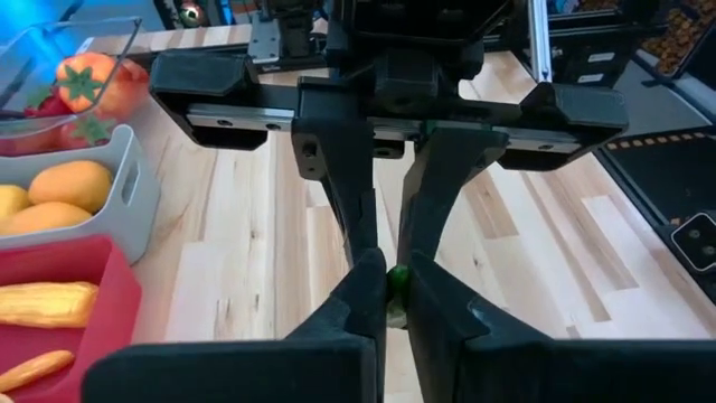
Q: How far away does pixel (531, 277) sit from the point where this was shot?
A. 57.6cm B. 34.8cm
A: B.
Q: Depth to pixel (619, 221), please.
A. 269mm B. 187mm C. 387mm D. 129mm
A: C.
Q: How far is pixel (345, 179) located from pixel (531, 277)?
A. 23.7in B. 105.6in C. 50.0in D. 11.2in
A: D.
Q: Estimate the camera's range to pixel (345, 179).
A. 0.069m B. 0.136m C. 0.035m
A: B.
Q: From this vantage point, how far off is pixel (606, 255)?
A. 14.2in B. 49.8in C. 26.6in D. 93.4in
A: A.
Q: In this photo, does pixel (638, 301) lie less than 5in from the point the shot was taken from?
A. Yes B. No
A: B.
